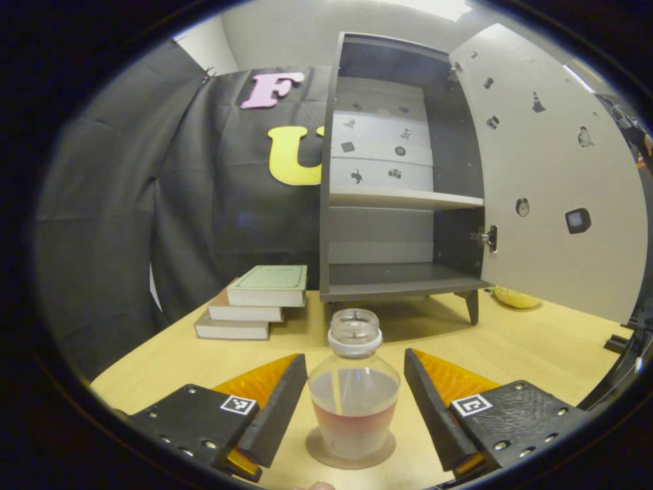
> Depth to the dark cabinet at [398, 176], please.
66.5 cm
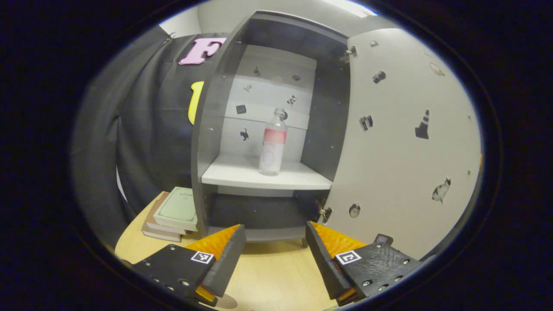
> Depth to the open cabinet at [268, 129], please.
36.4 cm
